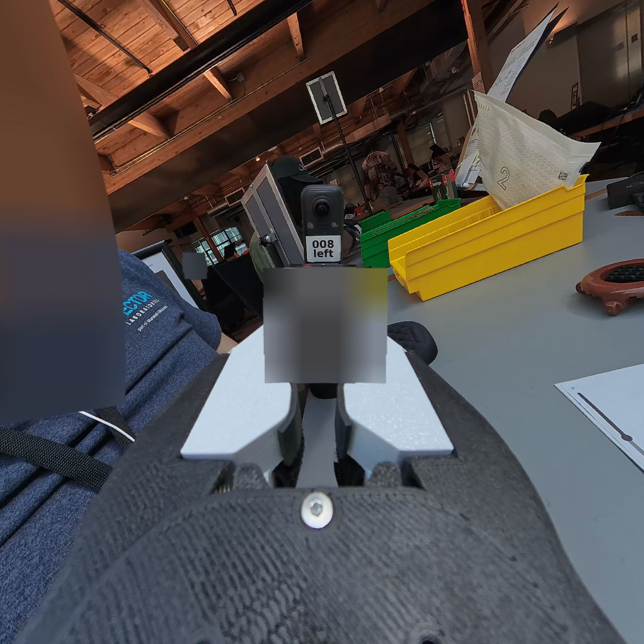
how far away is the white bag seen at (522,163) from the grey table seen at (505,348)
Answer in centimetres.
The distance is about 36.0 centimetres.
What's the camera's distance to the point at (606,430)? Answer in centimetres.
18.7 centimetres.
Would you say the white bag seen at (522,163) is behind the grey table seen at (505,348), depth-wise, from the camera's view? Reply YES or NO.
YES
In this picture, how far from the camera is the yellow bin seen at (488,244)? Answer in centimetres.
Depth: 45.1 centimetres.
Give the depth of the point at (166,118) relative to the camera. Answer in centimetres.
451.7 centimetres.
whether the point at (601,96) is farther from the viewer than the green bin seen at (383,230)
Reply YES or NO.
YES
